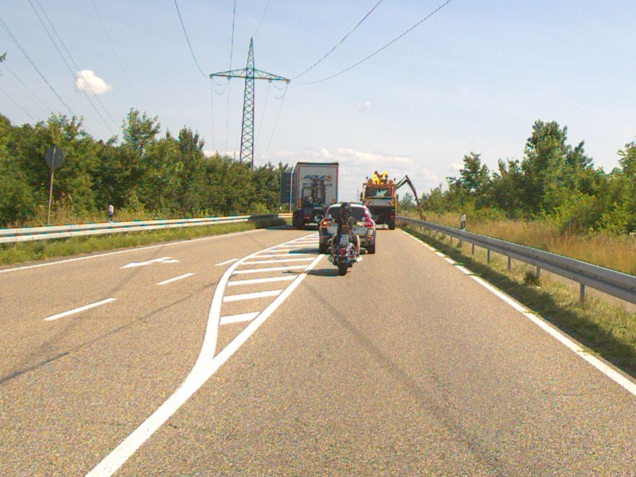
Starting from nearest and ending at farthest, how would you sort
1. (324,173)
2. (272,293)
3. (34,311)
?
(34,311)
(272,293)
(324,173)

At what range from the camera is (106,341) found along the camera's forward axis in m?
11.4

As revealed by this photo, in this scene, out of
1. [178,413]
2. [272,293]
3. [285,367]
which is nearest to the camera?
[178,413]

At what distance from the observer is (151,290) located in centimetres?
1791

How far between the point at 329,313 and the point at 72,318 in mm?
3525

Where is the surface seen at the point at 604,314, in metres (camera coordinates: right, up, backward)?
(4.01, -1.02, -13.70)

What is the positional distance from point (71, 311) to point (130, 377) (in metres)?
5.50

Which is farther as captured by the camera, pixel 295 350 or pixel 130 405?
pixel 295 350

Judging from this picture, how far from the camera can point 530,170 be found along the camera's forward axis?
65469 millimetres

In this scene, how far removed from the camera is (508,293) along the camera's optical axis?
701 inches

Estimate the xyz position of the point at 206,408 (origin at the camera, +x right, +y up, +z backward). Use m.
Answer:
(-0.84, -1.23, -7.74)

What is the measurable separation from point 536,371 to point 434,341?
7.11ft

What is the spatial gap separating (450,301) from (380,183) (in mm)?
52376

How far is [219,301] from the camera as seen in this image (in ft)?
53.0

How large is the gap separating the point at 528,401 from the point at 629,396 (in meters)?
0.97

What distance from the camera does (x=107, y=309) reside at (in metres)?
14.6

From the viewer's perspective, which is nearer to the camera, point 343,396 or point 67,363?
point 343,396

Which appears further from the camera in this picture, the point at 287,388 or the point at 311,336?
the point at 311,336

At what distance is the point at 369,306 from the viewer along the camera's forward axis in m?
15.4

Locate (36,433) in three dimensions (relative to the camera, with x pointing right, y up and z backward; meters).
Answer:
(-1.86, -1.23, -6.89)

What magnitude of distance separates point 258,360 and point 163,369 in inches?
39.9

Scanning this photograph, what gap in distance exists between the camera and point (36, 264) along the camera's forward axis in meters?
24.3

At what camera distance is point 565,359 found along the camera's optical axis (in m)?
10.2
